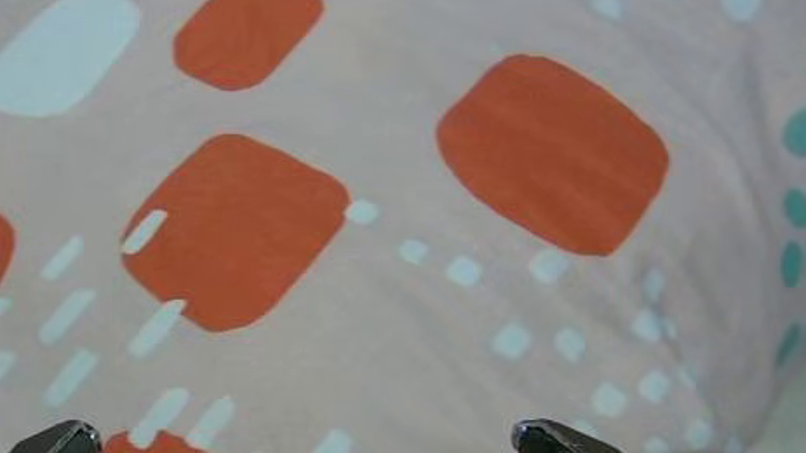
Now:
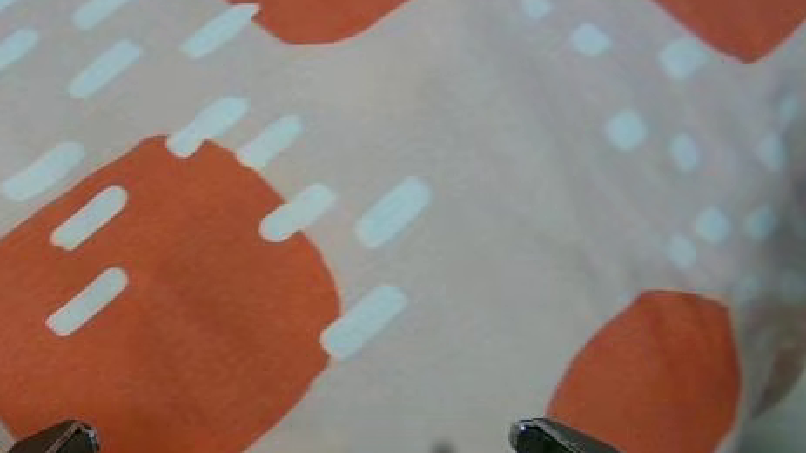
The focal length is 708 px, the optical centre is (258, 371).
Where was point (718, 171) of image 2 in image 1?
[602, 353]
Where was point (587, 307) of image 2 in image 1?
out of view
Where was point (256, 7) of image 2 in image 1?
[183, 302]
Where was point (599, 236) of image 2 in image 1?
[506, 439]
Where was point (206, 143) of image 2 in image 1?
[159, 432]
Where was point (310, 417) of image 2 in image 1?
out of view
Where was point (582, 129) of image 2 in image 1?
[473, 350]
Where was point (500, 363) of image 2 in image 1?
out of view
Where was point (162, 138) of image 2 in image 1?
[123, 433]
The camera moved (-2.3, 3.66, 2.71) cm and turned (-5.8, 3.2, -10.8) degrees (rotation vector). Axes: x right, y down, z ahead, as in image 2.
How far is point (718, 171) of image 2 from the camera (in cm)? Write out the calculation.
Same point in image 1: (602, 353)
Lens distortion: small
With the camera's turn undone = (602, 353) rotated by (5.8, -3.2, 10.8) degrees = (560, 343)
Disparity in y = 343 − 171 = 172 px
Pixels from centre = 343 − 371 = -28 px
Depth = (focal length × move down − pixels from centre × move ahead) ÷ disparity = (708 × 3.66 − (-28) × 2.71) ÷ 172 = (2591.28 − (-75.88)) ÷ 172 = 2667.16 ÷ 172 = 15.5 cm
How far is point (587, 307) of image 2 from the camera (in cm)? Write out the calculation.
Same point in image 1: out of view, so can't triangulate
Depth by eye ≈ 14.1 cm
